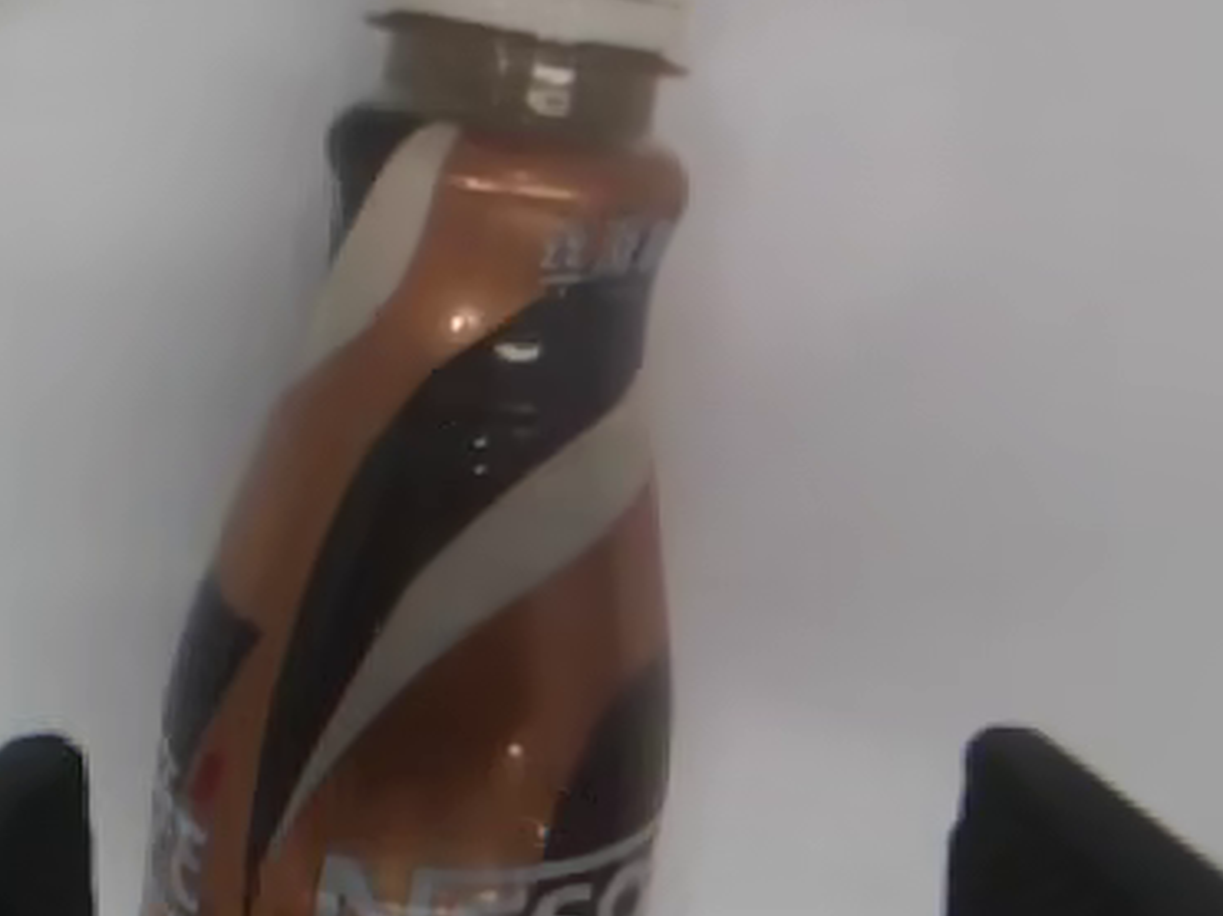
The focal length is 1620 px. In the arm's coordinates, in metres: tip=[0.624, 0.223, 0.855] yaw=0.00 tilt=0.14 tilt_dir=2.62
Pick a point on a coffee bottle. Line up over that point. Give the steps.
Coffee bottle: pixel (436, 640)
Where the gripper would land: (563, 625)
Offset right in the picture ~ -0.012 m
Offset up in the picture ~ -0.001 m
Picture right, in the arm's axes = (cos(yaw), sin(yaw)) = (cos(0.00), sin(0.00)) = (1.000, 0.000)
Picture up, in the arm's axes = (-sin(yaw), cos(yaw)) = (0.000, 1.000)
Move = offset right * picture right + offset up * picture up = -0.012 * (1.000, 0.000) + (-0.001) * (0.000, 1.000) = (-0.012, -0.001) m
Goal = tip + move = (0.624, 0.223) + (-0.012, -0.001) = (0.612, 0.222) m
Length of the move = sqrt((-0.012)**2 + (-0.001)**2) = 0.012 m
Lined up before the move (within 0.02 m)? 0.012 < 0.02, so yes
